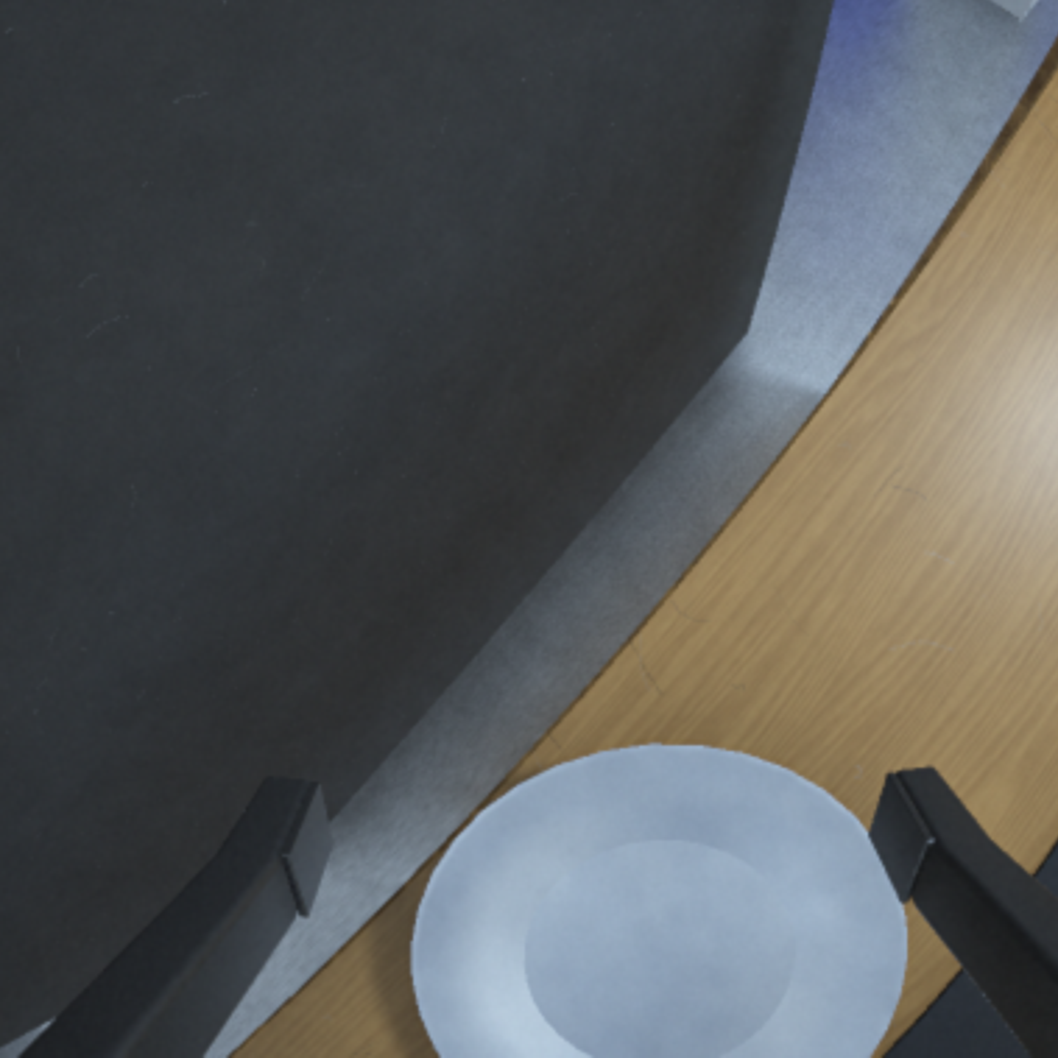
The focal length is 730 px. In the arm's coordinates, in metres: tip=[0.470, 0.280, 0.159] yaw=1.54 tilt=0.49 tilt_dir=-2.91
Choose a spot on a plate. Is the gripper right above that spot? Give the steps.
Plate: at (660, 917)
Spot straight below the gripper: (634, 714)
Error right in the image ≈ 0.012 m
Error up in the image ≈ -0.083 m
Image right, in the arm's axes = (cos(yaw), sin(yaw)) = (cos(1.54), sin(1.54)) = (0.031, 1.000)
Image up, in the arm's axes = (-sin(yaw), cos(yaw)) = (-1.000, 0.031)
Move = error right × image right + error up × image up = 0.012 × (0.031, 1.000) + (-0.083) × (-1.000, 0.031) = (0.083, 0.009) m
Goal = tip + move = (0.470, 0.280) + (0.083, 0.009) = (0.553, 0.289) m
Distance to move = √(0.083² + 0.009²) = 0.083 m
Lined up (within 0.02 m)? 0.083 ≥ 0.02, so no
